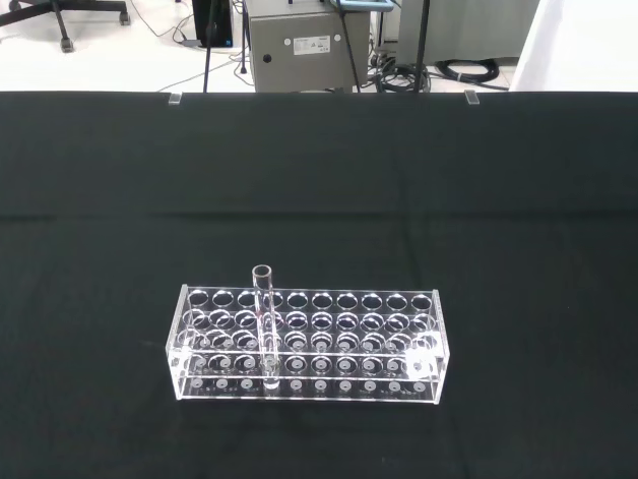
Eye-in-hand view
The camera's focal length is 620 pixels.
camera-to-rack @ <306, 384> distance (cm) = 59.4
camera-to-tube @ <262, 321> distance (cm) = 53.8
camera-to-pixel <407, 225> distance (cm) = 79.7
